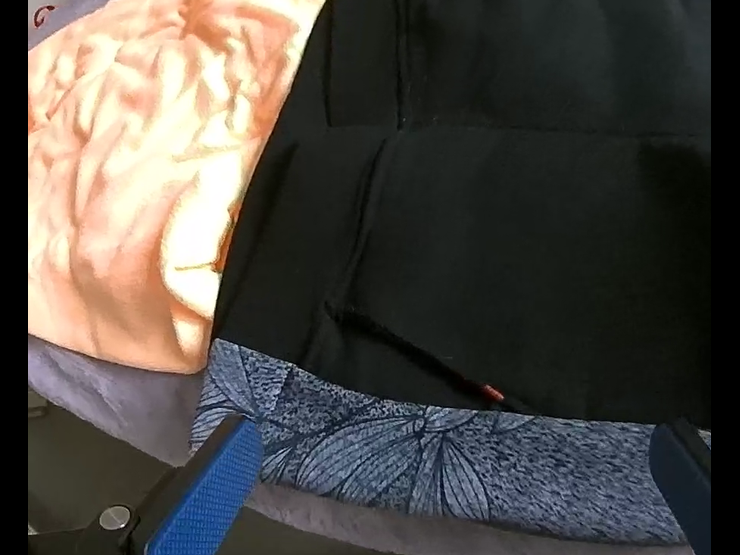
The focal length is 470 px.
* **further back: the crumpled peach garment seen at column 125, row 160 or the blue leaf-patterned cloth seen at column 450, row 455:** the crumpled peach garment
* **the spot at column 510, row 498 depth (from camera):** 17.3 cm
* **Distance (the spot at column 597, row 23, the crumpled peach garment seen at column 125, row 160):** 33.4 cm
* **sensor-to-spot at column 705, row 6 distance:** 21.2 cm
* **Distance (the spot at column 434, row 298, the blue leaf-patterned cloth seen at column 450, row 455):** 6.9 cm
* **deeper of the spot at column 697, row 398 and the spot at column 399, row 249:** the spot at column 399, row 249
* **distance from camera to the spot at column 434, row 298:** 20.8 cm
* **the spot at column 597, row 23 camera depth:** 22.7 cm
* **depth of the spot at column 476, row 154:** 22.1 cm
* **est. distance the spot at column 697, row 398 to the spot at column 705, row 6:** 25.4 cm
